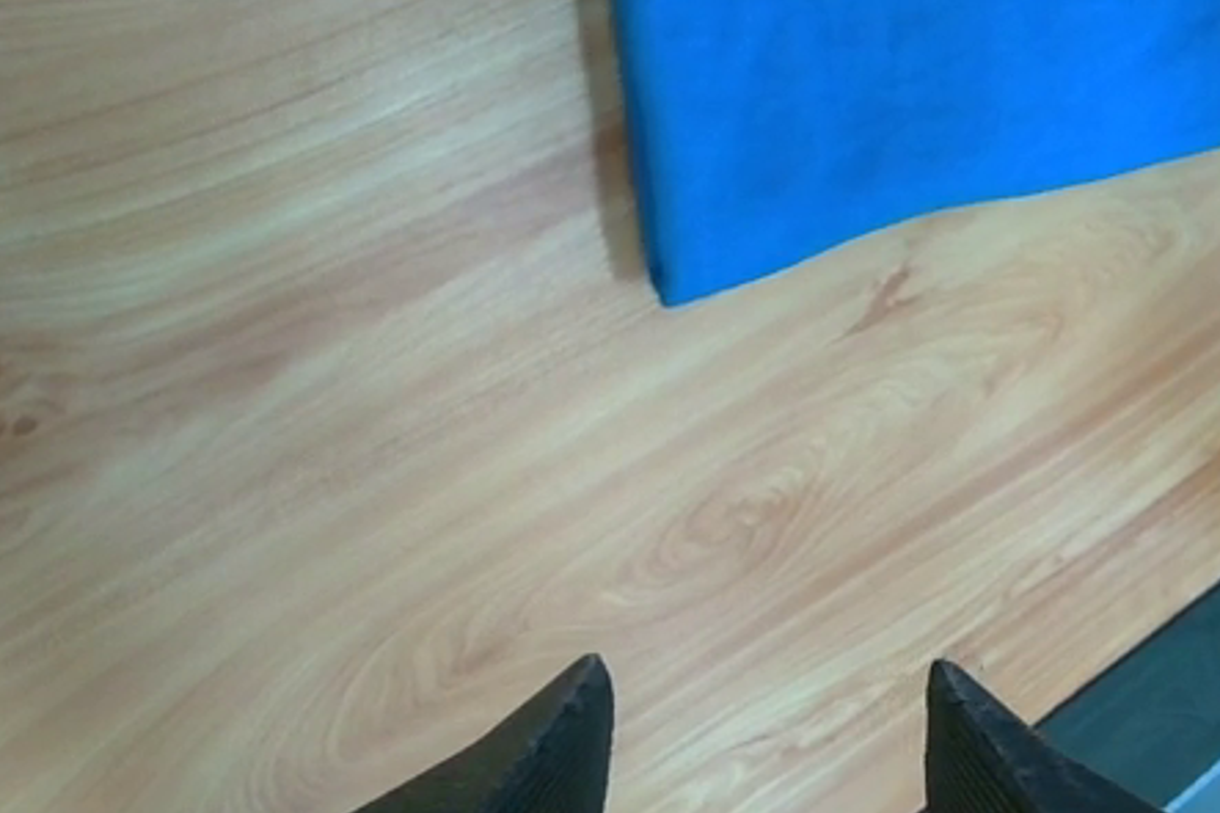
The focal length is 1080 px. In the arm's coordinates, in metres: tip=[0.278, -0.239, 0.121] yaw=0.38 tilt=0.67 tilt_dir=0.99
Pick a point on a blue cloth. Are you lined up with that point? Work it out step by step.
Blue cloth: at (860, 53)
Spot straight below the gripper: (483, 426)
Error right in the picture ≈ 0.083 m
Error up in the picture ≈ 0.072 m
Picture right, in the arm's axes = (cos(yaw), sin(yaw)) = (cos(0.38), sin(0.38)) = (0.929, 0.371)
Picture up, in the arm's axes = (-sin(yaw), cos(yaw)) = (-0.371, 0.929)
Move = error right × picture right + error up × picture up = 0.083 × (0.929, 0.371) + 0.072 × (-0.371, 0.929) = (0.050, 0.098) m
New position = tip + move = (0.278, -0.239) + (0.050, 0.098) = (0.328, -0.141) m
Length of the move = √(0.050² + 0.098²) = 0.110 m
Lined up (within 0.02 m)? 0.110 ≥ 0.02, so no
